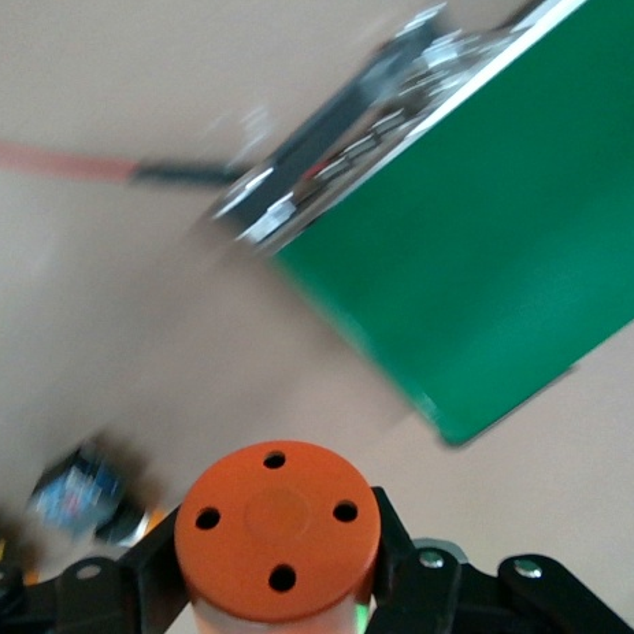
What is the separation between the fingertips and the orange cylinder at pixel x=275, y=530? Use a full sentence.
The orange cylinder at pixel x=275, y=530 sits 47 millimeters from the gripper's fingertips.

